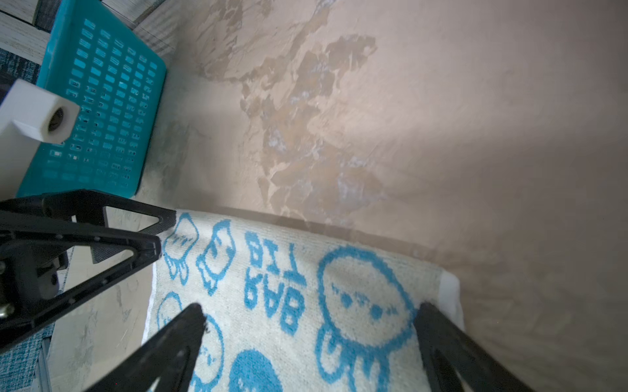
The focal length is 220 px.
Operator: Which edge of the photo, right or left, is the teal basket @ (102, 102) farther from?
(A) right
(B) left
Robot: A
Operator: From the middle of the image, which direction, right or left, should a sideways sweep go so that it reaches the border having never met the teal basket @ (102, 102)?
(A) left
(B) right
Robot: B
